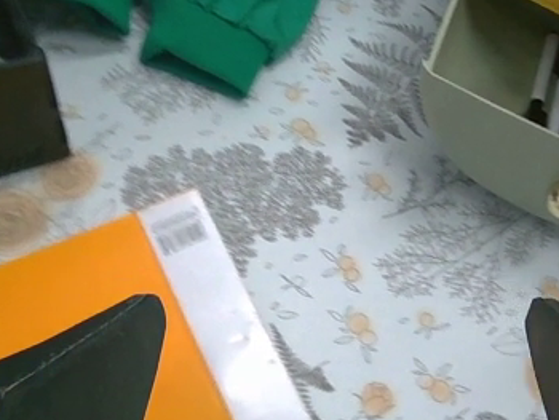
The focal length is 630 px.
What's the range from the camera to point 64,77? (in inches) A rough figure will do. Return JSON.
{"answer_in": 15}
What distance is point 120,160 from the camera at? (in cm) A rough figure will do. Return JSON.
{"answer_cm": 37}
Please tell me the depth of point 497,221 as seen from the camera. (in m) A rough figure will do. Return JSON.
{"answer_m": 0.40}
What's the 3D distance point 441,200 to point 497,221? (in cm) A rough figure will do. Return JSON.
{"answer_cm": 4}
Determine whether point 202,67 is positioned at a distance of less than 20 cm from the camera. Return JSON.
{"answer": false}
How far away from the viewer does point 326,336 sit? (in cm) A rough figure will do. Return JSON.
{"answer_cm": 35}
